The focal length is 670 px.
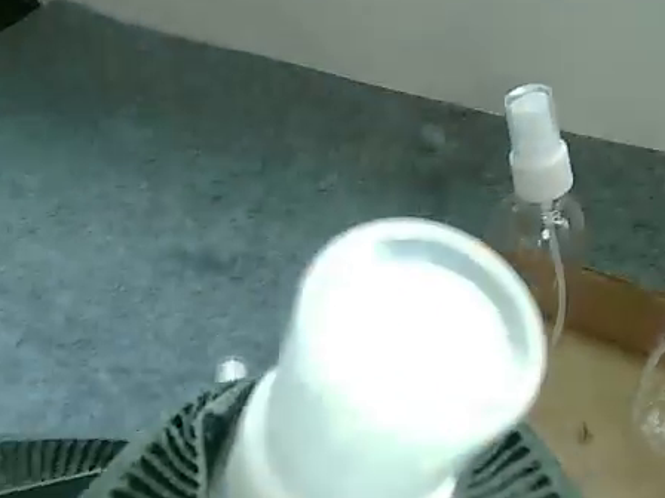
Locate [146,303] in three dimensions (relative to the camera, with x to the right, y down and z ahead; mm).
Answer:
(-106, 31, 389)

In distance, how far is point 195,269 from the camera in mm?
402

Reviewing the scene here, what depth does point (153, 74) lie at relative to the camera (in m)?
0.551

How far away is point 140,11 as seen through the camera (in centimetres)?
60.0

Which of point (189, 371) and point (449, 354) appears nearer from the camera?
point (449, 354)

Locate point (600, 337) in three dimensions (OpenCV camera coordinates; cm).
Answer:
(13.4, 4.4, 32.9)

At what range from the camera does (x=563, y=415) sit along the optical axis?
30.5cm

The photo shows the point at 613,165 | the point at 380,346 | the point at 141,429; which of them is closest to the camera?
the point at 380,346

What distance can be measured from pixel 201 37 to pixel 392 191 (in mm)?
257

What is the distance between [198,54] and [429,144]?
0.749 feet

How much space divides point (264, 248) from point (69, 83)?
0.861 ft

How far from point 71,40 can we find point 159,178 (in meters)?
0.220

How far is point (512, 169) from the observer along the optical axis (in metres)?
0.257

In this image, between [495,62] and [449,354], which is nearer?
[449,354]

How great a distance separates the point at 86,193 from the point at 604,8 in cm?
34.5

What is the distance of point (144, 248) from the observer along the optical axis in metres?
0.419

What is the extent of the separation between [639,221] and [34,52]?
506 millimetres

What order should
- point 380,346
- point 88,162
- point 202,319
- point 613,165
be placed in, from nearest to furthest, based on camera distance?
point 380,346, point 202,319, point 613,165, point 88,162

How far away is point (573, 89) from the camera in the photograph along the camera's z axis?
16.62 inches

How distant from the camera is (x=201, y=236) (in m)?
0.420

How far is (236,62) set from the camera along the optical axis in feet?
1.802

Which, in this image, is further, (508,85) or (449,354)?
(508,85)

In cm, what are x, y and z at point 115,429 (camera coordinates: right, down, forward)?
(-10.7, 8.9, 33.5)
